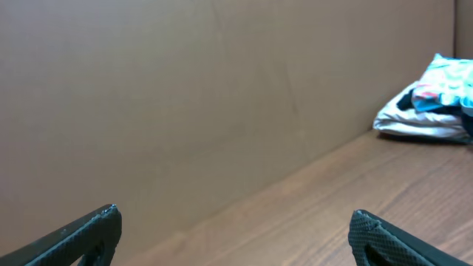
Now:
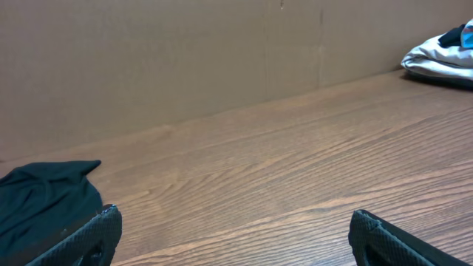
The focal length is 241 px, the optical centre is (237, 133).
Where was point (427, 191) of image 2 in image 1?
out of view
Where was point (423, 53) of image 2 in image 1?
[388, 117]
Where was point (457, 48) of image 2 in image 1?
[414, 111]
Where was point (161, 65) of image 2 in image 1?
[166, 183]
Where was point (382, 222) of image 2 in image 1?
on the gripper
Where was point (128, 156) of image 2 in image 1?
out of view
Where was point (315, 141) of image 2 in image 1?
[322, 229]
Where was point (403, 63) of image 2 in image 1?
[374, 126]
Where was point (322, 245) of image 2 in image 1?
out of view
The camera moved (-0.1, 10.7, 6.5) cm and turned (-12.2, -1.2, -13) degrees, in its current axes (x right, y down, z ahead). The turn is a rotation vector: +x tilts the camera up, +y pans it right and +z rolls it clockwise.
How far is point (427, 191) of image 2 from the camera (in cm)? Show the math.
Same point in image 1: out of view, so can't triangulate
Depth by eye ≈ 30.3 cm
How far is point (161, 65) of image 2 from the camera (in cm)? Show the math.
Same point in image 1: (166, 183)
Lens distortion: small
Without the rotation = (166, 183) rotated by (12.2, 1.2, 13) degrees = (169, 115)
Parallax in y = 115 - 65 = 50 px
Pixels from centre = 115 - 133 = -18 px
Depth = (focal length · move down - pixels from centre · move ahead) / parallax = (241 · 10.7 - (-18) · 6.5) / 50 = (2578.7 - (-117)) / 50 = 2695.7 / 50 = 53.9 cm
